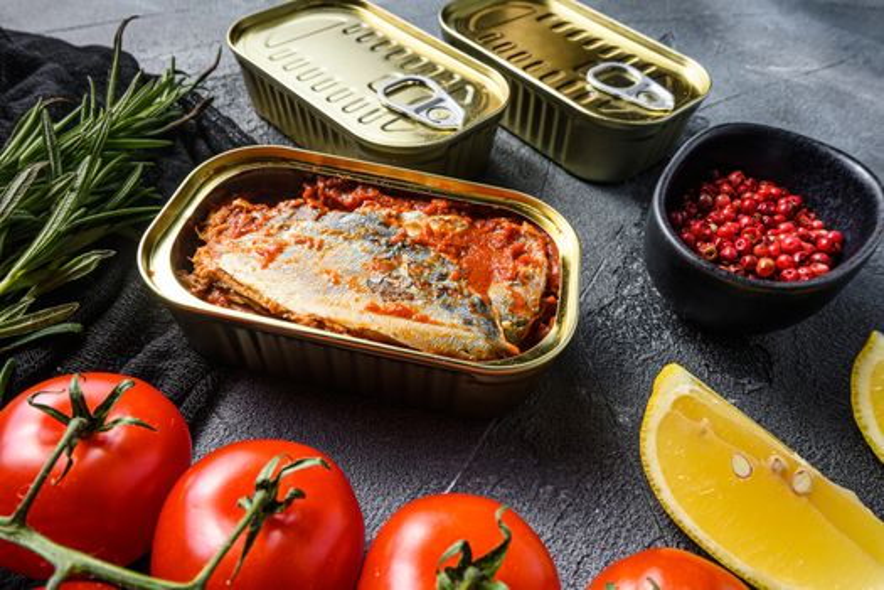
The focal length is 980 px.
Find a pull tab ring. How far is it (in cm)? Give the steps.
Location: (633, 91)
Opposite edges: (590, 68), (674, 105)
Size in the image = √((674 − 590)² + (105 − 68)²) = 92 px
Real size ≈ 2.8 cm
Distance from the camera = focal length × real size ÷ size in the image = 980 × 2.8 ÷ 92 = 29.8 cm
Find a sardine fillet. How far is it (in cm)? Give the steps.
Location: (362, 277)
Opposite edges: (201, 233), (534, 317)
Size in the image = √((534 − 201)² + (317 − 233)²) = 343 px
Real size ≈ 7.9 cm
Distance from the camera = focal length × real size ÷ size in the image = 980 × 7.9 ÷ 343 = 22.6 cm
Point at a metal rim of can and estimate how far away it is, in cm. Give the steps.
Location: (361, 172)
Opposite edges: (155, 219), (576, 284)
Size in the image = √((576 − 155)² + (284 − 219)²) = 426 px
Real size ≈ 10.3 cm
Distance from the camera = focal length × real size ÷ size in the image = 980 × 10.3 ÷ 426 = 23.7 cm
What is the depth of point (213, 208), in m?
0.240
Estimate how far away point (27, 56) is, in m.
0.291
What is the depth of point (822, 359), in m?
0.251
